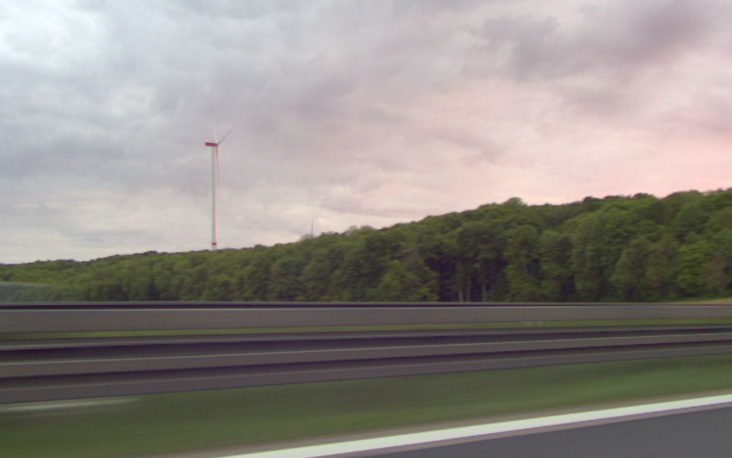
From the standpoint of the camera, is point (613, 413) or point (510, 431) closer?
point (510, 431)

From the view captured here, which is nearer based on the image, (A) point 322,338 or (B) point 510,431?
(B) point 510,431

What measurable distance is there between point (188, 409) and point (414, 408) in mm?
2472

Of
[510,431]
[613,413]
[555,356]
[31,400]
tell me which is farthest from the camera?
[555,356]

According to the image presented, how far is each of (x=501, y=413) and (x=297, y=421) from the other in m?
2.42

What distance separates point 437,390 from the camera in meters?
8.18

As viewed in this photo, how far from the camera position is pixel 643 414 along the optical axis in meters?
8.08

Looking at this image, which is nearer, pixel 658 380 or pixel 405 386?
pixel 405 386

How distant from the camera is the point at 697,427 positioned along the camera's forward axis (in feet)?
24.5

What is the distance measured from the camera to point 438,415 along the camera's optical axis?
737cm

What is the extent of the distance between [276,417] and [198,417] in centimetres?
78

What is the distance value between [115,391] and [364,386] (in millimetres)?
3207

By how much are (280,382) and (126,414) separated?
1.49 m

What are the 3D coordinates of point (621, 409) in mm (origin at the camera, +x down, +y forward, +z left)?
(2079, 8409, -3032)

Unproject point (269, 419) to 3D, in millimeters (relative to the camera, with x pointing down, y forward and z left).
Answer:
(1768, 6502, 944)

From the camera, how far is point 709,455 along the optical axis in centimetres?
628

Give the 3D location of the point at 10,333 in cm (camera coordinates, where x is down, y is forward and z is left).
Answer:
(82, 542, 294)

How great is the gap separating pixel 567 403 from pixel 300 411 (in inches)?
135

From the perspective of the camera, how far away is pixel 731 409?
8.72 m

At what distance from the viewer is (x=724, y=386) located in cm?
1040

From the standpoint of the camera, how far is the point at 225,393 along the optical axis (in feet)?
22.7

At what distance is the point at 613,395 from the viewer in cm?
896

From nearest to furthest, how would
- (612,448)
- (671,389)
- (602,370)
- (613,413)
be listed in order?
(612,448)
(613,413)
(671,389)
(602,370)
